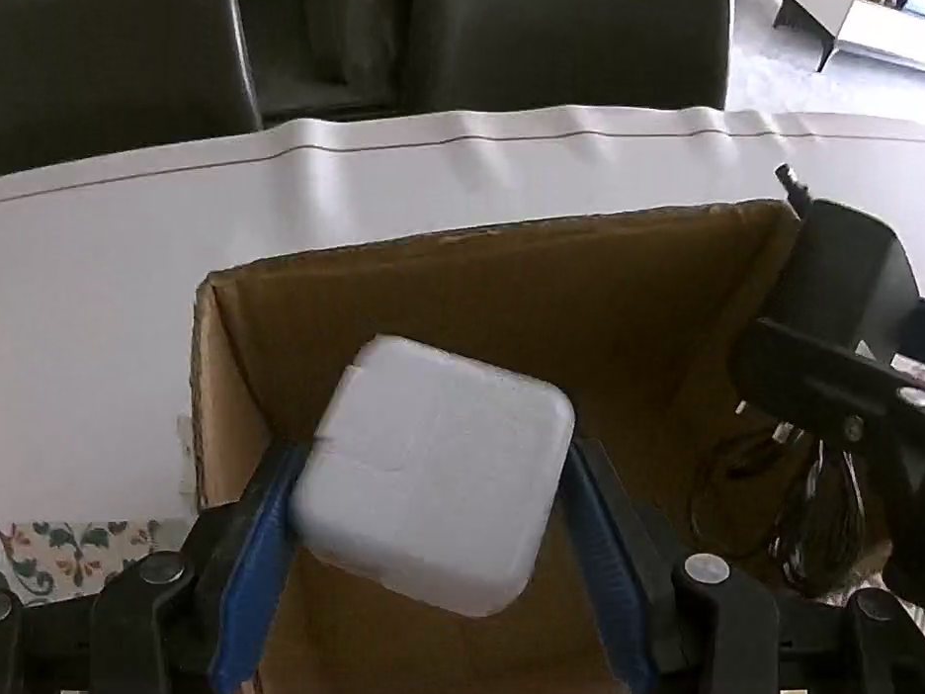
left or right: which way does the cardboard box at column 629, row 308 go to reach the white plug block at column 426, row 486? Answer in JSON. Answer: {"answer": "left"}
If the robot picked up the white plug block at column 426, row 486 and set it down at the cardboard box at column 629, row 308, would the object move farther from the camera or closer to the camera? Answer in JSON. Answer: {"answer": "farther"}
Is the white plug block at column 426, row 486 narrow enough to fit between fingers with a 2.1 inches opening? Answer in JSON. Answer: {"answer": true}
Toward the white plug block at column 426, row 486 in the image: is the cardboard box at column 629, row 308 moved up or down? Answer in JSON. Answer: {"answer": "down"}
